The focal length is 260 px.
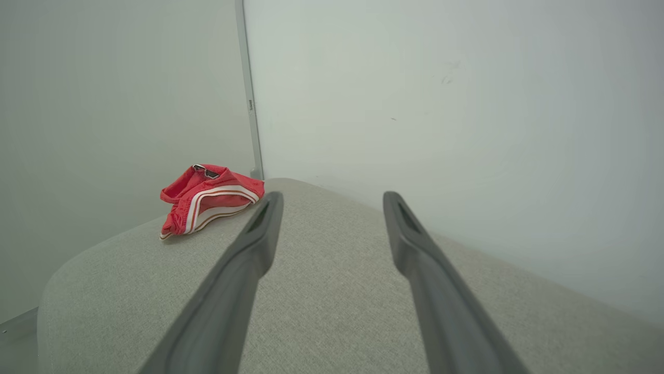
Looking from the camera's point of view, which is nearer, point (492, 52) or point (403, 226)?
point (403, 226)

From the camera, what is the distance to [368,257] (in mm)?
379

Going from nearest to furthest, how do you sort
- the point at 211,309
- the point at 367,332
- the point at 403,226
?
the point at 211,309 < the point at 403,226 < the point at 367,332

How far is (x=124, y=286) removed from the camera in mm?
337

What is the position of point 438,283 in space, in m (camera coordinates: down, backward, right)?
(0.027, -0.068, 0.029)

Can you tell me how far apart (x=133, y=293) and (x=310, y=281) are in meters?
0.237

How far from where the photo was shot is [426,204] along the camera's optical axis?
60.7 centimetres

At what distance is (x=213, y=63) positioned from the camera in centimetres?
82.9

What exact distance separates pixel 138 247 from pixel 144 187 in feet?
1.488

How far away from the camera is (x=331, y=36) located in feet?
2.169

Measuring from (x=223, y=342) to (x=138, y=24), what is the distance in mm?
910

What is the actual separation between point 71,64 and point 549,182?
1071 mm

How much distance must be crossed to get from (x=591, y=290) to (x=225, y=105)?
1078 millimetres

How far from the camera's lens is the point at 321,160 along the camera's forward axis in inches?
32.10

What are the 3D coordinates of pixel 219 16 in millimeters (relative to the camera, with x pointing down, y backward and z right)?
(-542, -804, -362)

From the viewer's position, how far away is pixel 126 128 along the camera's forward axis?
0.699 meters

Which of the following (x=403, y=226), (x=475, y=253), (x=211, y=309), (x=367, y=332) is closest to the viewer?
(x=211, y=309)

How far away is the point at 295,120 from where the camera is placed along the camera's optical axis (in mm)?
847

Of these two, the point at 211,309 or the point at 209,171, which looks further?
the point at 209,171

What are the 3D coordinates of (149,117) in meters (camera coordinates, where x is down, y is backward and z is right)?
(-0.197, -0.733, -0.537)

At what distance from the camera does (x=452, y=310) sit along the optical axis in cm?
6.2

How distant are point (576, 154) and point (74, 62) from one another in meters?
1.080

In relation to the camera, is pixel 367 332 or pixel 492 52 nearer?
pixel 367 332
